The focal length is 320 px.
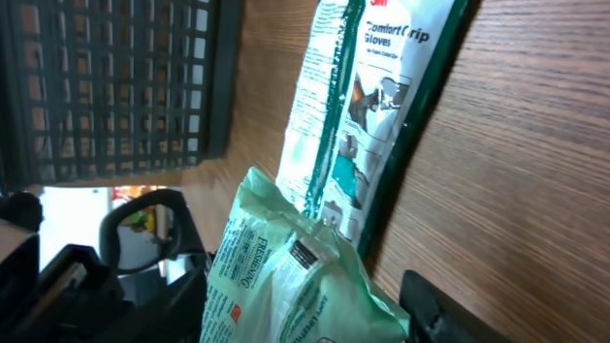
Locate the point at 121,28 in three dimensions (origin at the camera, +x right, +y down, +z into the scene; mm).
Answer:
(-221, -173, 373)

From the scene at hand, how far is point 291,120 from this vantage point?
0.920ft

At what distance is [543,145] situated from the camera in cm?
13.0

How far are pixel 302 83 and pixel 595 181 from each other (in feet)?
0.67

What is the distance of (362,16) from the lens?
0.656 feet

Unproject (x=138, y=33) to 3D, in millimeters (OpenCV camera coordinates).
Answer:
(-207, -172, 385)

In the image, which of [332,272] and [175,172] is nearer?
[332,272]

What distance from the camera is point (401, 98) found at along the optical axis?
176mm

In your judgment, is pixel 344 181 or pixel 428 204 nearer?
pixel 428 204

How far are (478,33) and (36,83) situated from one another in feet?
1.44

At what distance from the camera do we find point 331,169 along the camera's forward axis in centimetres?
24.1

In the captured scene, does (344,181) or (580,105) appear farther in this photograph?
(344,181)

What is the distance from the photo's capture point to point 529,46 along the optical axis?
0.435ft

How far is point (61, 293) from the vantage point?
0.16 m

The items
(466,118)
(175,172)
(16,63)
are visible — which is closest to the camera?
(466,118)

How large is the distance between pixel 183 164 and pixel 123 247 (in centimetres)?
172.6

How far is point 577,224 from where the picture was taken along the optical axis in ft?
0.40

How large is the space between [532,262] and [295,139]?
0.19m

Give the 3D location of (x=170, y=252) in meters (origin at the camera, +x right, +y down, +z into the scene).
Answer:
(-0.698, 0.420, 1.620)

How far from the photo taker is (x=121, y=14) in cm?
36.7

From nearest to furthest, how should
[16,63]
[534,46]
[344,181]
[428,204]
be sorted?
[534,46]
[428,204]
[344,181]
[16,63]

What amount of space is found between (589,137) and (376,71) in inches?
4.31

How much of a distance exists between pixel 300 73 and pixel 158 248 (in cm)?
188.5
